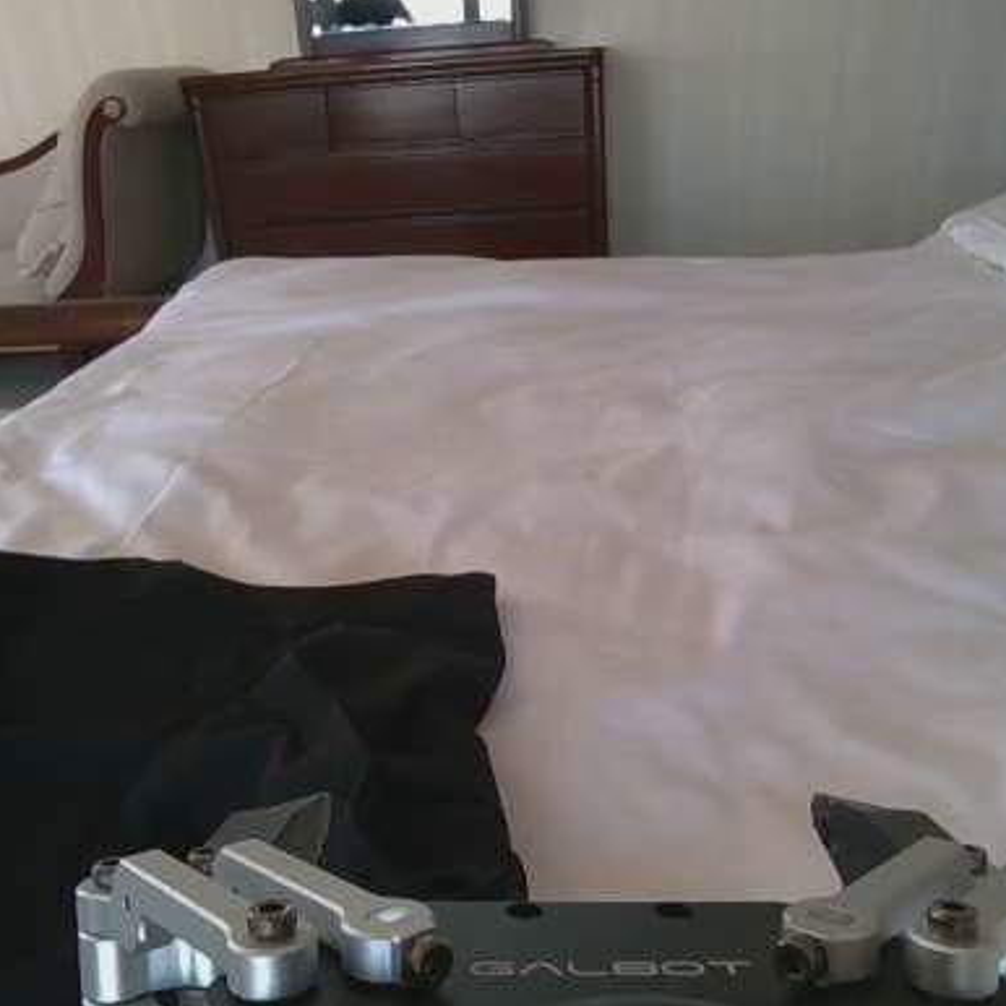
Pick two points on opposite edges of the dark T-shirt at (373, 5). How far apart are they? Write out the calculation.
Actual size ≈ 20.5 cm
Endpoints: (337, 5), (405, 5)
Size in pixels = 405 - 337 = 68 px
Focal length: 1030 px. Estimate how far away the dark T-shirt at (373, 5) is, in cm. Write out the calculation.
Depth = focal length · actual size / size in pixels = 1030 · 20.5 / 68 = 310.5 cm
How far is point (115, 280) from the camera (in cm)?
287.2
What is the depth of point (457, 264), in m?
1.418
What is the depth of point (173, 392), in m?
0.981
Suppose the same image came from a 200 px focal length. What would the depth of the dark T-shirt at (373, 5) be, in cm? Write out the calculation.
Depth = focal length · actual size / size in pixels = 200 · 20.5 / 68 = 60.3 cm
